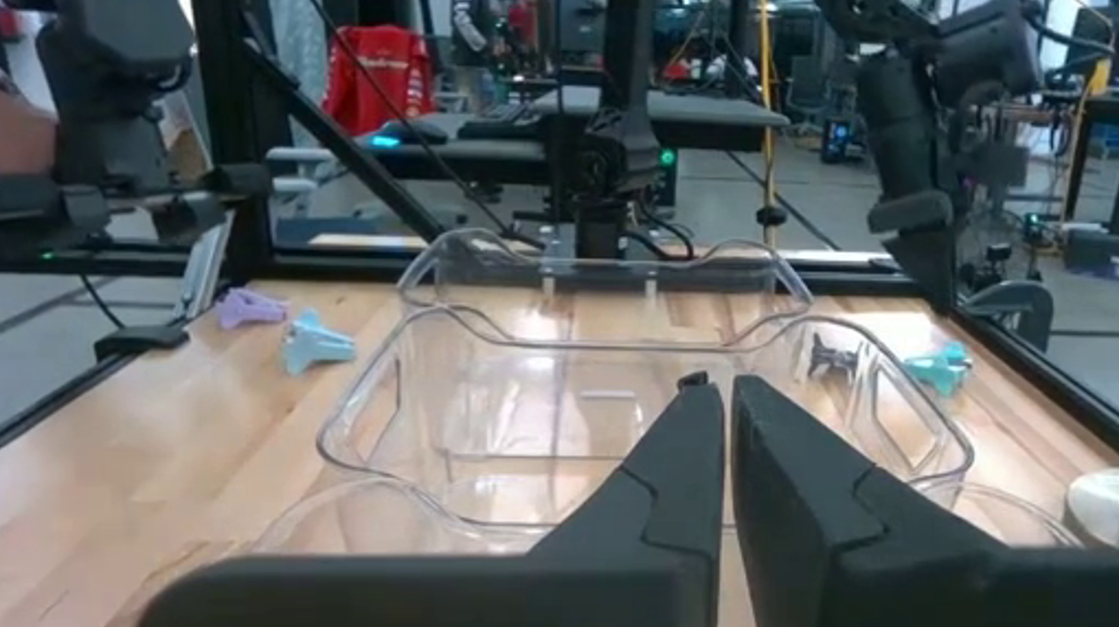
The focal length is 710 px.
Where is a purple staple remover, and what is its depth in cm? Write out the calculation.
Pixel: (244, 305)
Edges: (220, 309), (286, 309)
Size in the image = 286 - 220 = 66 px
True size: about 5.9 cm
Depth = focal length * true size / size in the image = 710 * 5.9 / 66 = 63.5 cm
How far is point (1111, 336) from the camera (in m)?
2.681
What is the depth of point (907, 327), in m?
0.693
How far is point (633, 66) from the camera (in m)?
0.691
